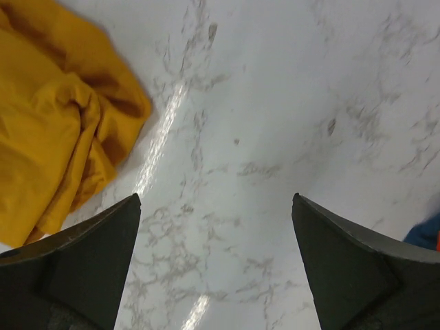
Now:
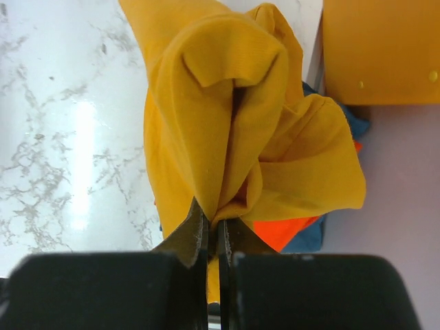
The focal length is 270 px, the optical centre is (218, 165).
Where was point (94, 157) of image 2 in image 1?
[248, 261]
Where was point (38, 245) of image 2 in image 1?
[131, 327]
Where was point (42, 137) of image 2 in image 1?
[191, 210]
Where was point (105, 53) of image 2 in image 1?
[330, 133]
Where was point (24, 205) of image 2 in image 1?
[135, 278]
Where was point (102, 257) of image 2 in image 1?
on the gripper
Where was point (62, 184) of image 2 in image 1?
[191, 275]
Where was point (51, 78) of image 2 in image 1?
[237, 141]
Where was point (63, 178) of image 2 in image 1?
[195, 269]
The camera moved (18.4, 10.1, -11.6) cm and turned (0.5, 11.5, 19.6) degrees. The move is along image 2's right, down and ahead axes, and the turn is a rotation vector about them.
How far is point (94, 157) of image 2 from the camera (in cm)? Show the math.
Same point in image 1: (248, 261)
Lens distortion: small
Corrected for the turn = (248, 261) rotated by (-0.5, -11.5, -19.6) degrees = (225, 256)
Shift in x = 225 - 94 = 131 px
Pixels from centre = 225 - 218 = 7 px
Depth = (focal length * move right - pixels from centre * move ahead) / shift = (270 * 18.4 - 7 * (-11.6)) / 131 = (4968 - (-81.2)) / 131 = 5049.2 / 131 = 38.5 cm
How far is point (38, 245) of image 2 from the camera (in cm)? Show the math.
Same point in image 1: (131, 327)
Lens distortion: small
Corrected for the turn = (131, 327) rotated by (-0.5, -11.5, -19.6) degrees = (134, 372)
Shift in y = 372 - 245 = 127 px
Pixels from centre = 372 - 165 = 207 px
Depth = (focal length * move down - pixels from centre * move ahead) / shift = (270 * 10.1 - 207 * (-11.6)) / 127 = (2727 - (-2401.2)) / 127 = 5128.2 / 127 = 40.4 cm
